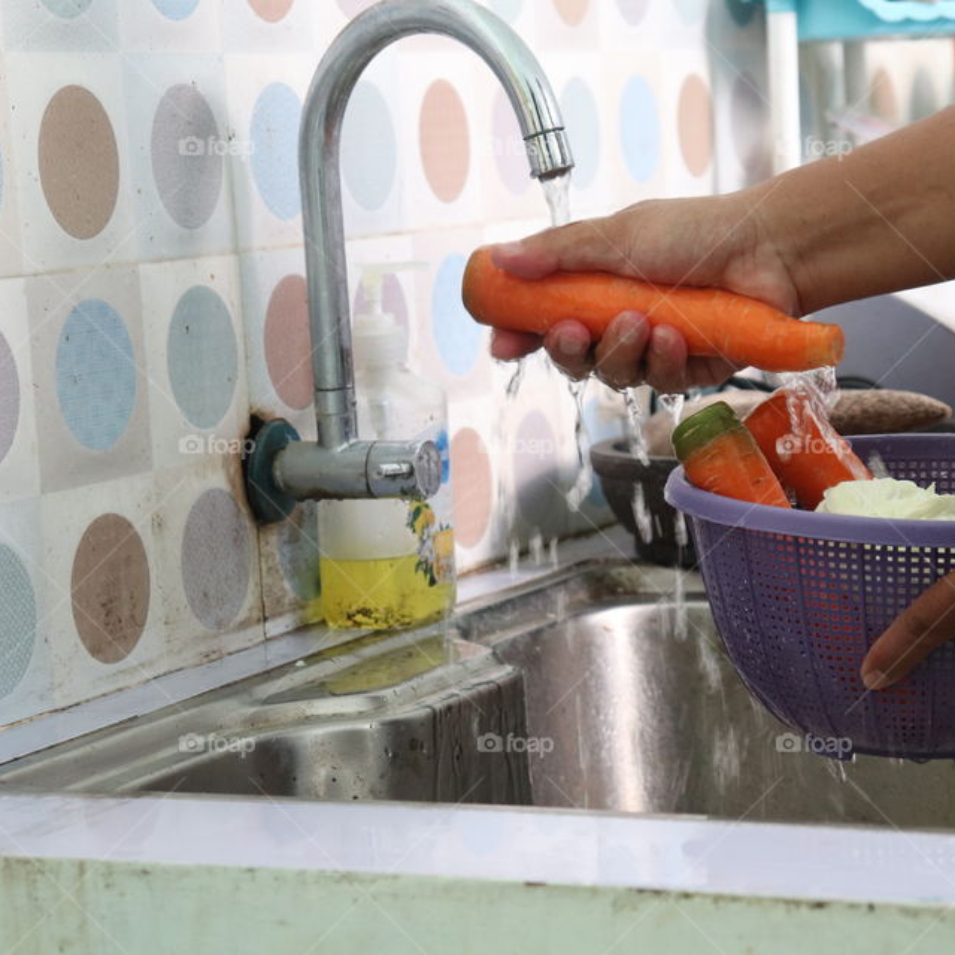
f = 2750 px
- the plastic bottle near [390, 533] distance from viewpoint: 1.6 m.
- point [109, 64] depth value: 1.5 m.
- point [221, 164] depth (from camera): 1.5 m.
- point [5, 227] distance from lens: 1.4 m.
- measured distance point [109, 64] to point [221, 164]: 0.1 m.
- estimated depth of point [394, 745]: 1.5 m.
